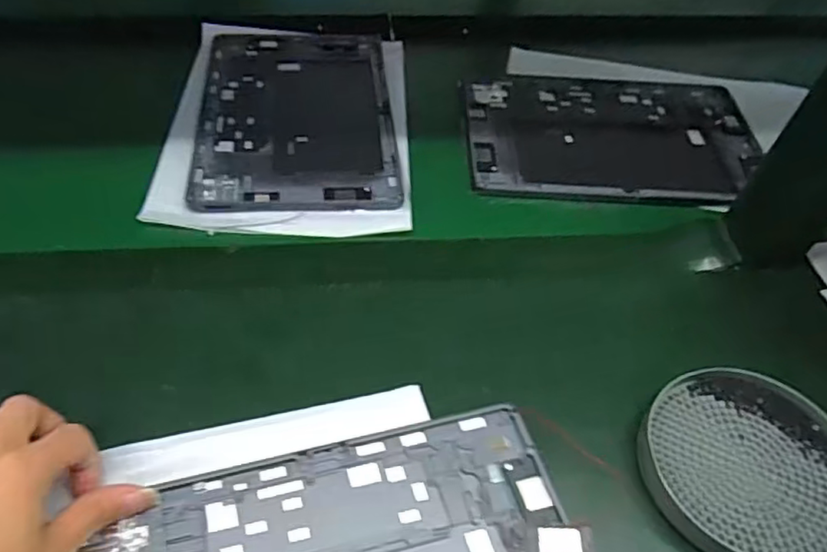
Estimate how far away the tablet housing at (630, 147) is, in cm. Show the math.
Edges: (466, 131), (761, 147)
True size ≈ 26.0 cm
Size in pixels = √((761 - 466)² + (147 - 131)²) = 295 px
Focal length ≈ 600 px
Distance = focal length × true size / size in pixels = 600 × 26.0 / 295 = 52.9 cm
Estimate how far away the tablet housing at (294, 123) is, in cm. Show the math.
Edges: (196, 124), (394, 124)
True size ≈ 17.6 cm
Size in pixels = 394 - 196 = 198 px
Distance = focal length × true size / size in pixels = 600 × 17.6 / 198 = 53.3 cm
